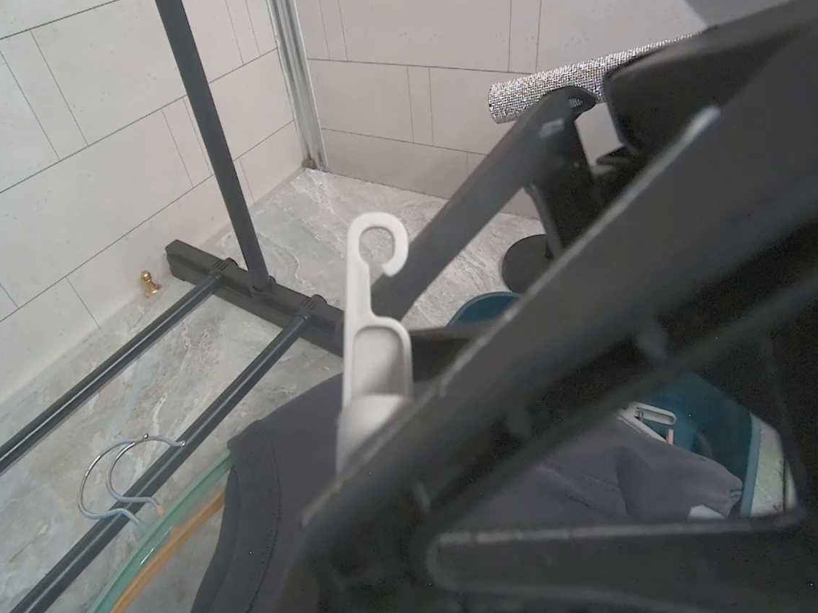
Input: In this image, is the white plastic clothespin less than 2 inches from the tips of the fingers? Answer yes or no.
Output: yes
